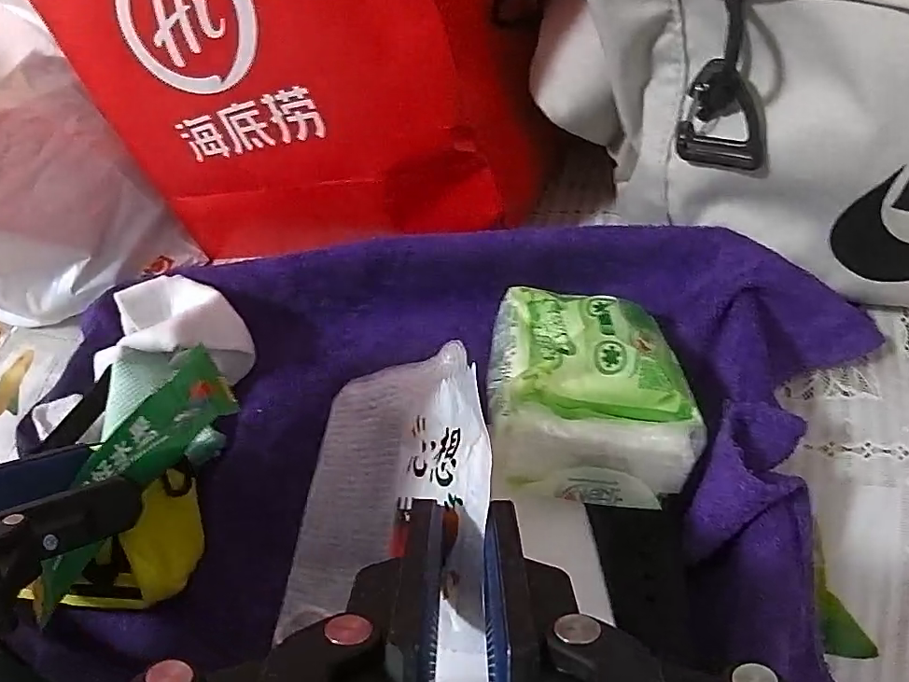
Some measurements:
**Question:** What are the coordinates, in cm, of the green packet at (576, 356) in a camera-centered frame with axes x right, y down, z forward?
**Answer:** 3.1, -0.4, 15.4

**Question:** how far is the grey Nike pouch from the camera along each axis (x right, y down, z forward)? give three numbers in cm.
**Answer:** 13.7, -9.2, 12.1

